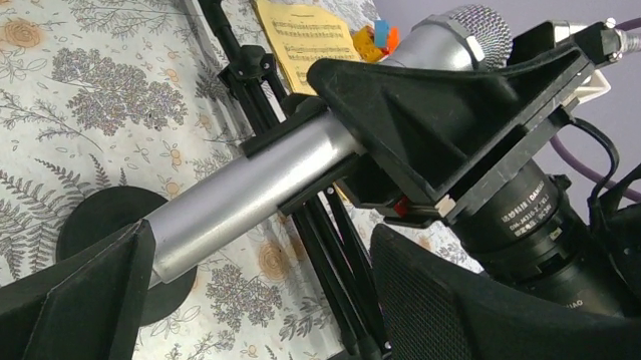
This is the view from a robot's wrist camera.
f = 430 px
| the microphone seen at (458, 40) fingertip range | 128 millimetres |
